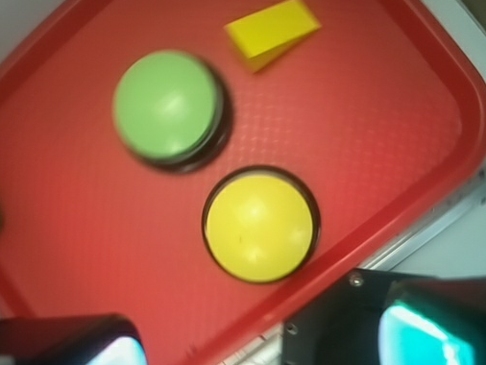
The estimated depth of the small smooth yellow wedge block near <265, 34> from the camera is 0.225 m.
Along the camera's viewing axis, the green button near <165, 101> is 0.207 m out.
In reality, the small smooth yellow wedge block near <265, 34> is 0.034 m wide.
